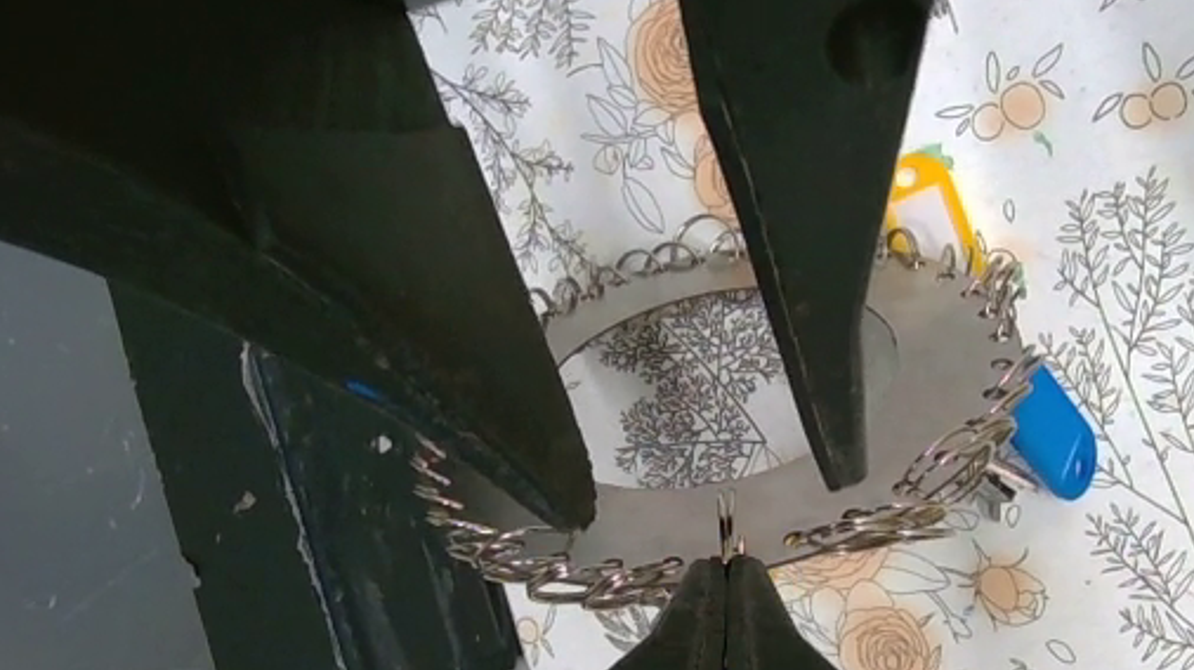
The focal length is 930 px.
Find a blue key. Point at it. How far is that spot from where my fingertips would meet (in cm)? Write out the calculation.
Where the fingertips would meet: pixel (728, 580), depth ≈ 14.9 cm
Blue key: pixel (1053, 439), depth ≈ 22.9 cm
Ahead = object depth - fingertip depth = 22.9 - 14.9 = 8.0 cm
Right of the fingertips ≈ 8.0 cm
Down from the fingertips ≈ -2.4 cm
Total distance = √(ahead² + right² + down²) = √(8.0² + 8.0² + (-2.4)²) = 11.6 cm
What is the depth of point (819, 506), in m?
0.169
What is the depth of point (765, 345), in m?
0.275
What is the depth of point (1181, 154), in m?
0.241
